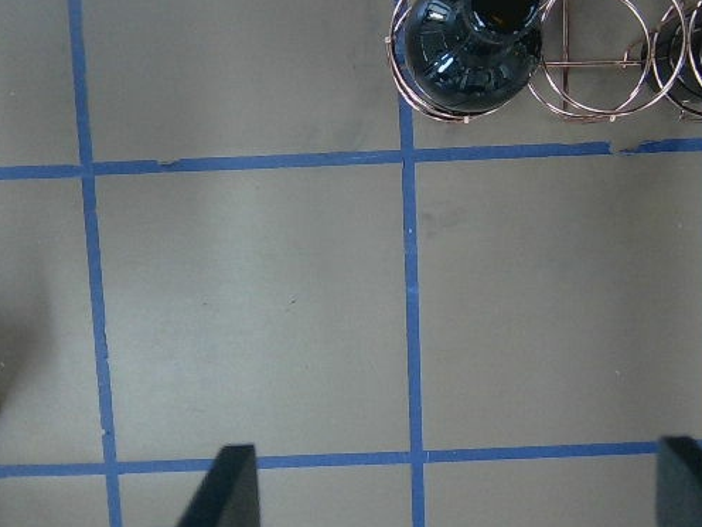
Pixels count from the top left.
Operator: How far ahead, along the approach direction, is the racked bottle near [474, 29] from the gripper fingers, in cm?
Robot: 9.3
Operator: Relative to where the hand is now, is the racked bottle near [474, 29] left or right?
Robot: right
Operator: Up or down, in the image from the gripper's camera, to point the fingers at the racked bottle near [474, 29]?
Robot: up
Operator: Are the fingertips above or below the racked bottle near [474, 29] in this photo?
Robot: below
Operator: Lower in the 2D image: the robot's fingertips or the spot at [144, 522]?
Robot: the spot at [144, 522]
